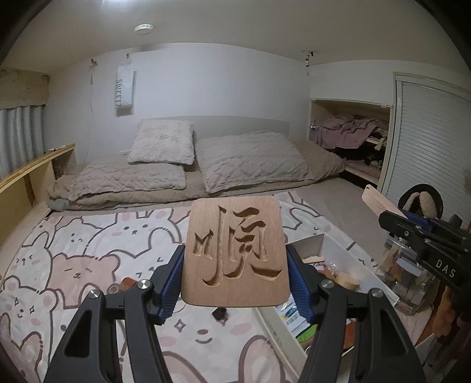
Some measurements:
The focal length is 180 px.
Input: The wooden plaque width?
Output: 61 mm.
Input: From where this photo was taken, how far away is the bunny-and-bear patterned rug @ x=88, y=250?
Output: 493 mm.
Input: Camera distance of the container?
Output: 477 mm.
